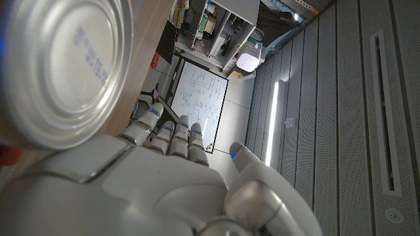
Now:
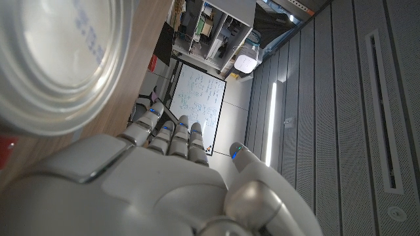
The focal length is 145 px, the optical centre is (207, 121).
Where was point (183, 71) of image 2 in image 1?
[185, 68]
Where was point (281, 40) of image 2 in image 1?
[285, 39]
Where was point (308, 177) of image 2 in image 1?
[307, 177]
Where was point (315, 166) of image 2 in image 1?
[315, 166]
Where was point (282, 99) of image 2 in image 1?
[284, 98]
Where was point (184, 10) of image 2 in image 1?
[187, 8]
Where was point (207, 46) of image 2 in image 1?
[210, 44]
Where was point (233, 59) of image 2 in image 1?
[235, 58]
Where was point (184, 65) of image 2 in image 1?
[186, 63]
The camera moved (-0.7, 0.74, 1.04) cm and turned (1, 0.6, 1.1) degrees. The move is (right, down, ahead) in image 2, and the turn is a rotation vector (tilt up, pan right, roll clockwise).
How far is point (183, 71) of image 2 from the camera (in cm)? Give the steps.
In image 1: (185, 68)
Lens distortion: small
Without the rotation = (185, 68) rotated by (-1, -0.6, -1.1) degrees = (183, 71)
Shift in x = 183 − 183 = 0 px, too small to triangulate
Estimated depth ≈ 226.2 cm
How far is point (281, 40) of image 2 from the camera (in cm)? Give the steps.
In image 1: (285, 39)
Lens distortion: small, but non-square pixels can throw off triangulation
Estimated depth ≈ 232.6 cm
